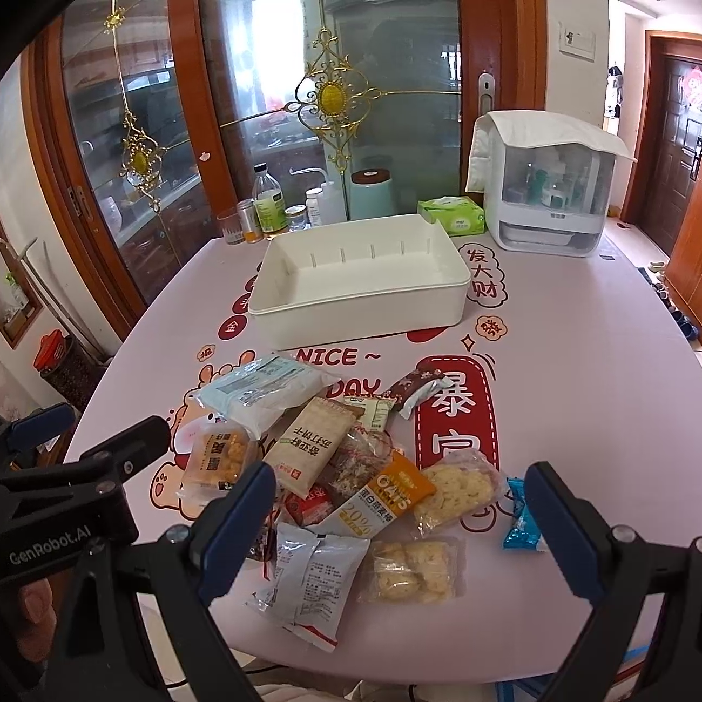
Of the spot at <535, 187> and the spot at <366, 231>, the spot at <535, 187> is higher.
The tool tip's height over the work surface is 215 mm.
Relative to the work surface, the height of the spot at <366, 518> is 39 mm.
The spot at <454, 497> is 28 mm above the work surface.
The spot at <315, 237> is 65 mm above the work surface.
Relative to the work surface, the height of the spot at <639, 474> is 0 mm.
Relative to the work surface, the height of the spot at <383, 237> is 44 mm.
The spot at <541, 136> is 256 mm above the work surface.
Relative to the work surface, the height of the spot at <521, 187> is 144 mm.
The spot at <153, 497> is 0 mm above the work surface.
